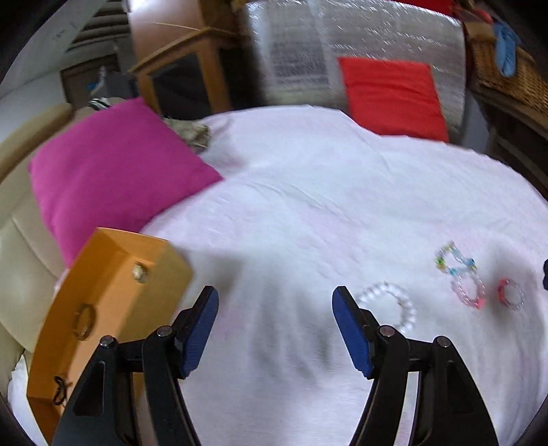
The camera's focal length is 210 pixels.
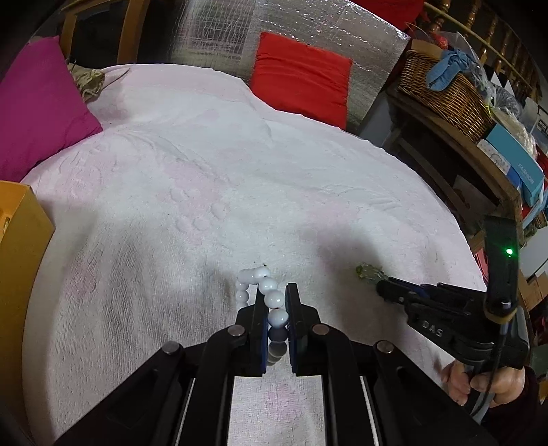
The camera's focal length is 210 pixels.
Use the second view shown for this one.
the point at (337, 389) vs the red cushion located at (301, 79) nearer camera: point at (337, 389)
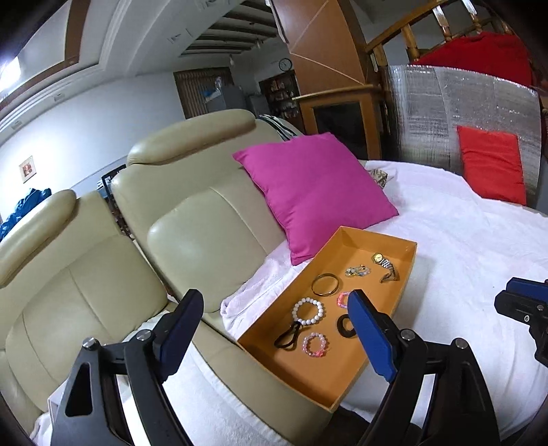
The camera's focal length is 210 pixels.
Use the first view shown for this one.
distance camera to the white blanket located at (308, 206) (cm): 29.0
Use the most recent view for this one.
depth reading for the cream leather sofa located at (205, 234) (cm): 52.1
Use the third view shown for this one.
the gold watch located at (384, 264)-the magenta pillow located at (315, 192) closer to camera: gold watch
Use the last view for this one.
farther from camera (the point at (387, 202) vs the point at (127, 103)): point at (127, 103)
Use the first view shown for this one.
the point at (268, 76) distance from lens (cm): 75.3
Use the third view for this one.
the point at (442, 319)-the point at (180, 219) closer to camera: point at (442, 319)
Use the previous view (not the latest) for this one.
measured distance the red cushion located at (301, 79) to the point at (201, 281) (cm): 77.6
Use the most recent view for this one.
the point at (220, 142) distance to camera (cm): 68.5
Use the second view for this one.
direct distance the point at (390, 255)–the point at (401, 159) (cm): 101.9
